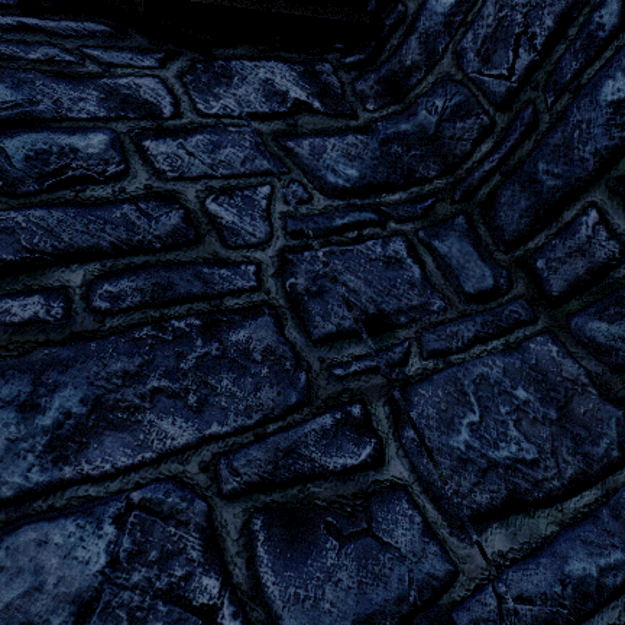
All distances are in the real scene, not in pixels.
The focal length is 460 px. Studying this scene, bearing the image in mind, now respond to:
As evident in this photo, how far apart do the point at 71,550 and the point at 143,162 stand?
5.62 feet

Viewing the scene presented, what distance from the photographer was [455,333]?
2.36m

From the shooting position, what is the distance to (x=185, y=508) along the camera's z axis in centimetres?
155

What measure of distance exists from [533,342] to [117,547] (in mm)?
2148

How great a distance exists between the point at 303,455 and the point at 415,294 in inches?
42.9

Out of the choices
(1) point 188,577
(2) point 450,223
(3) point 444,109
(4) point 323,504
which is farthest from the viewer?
(3) point 444,109

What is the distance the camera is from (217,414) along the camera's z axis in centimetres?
176

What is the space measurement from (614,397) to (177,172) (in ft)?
8.18

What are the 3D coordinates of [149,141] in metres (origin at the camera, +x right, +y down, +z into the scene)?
(-0.80, -0.85, 2.42)

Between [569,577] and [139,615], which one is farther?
[569,577]

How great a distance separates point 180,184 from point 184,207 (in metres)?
0.15

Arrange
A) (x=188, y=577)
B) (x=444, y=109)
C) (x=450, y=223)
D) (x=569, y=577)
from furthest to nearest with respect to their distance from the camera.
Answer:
(x=444, y=109) → (x=450, y=223) → (x=569, y=577) → (x=188, y=577)

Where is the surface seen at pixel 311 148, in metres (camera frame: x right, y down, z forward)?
(0.00, -0.96, 2.80)

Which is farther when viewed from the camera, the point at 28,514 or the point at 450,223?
the point at 450,223

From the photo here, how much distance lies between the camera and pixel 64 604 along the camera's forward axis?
1.33 meters

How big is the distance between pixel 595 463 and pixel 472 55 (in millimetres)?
2378

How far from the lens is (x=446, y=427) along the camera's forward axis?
204 centimetres

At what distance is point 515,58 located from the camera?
2543mm

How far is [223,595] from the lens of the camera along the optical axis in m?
1.44

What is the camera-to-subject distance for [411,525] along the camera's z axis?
1.74 metres

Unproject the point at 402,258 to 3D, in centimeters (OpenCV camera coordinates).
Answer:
(50, -29, 254)

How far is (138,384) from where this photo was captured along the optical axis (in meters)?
1.74

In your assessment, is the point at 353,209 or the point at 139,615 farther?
the point at 353,209
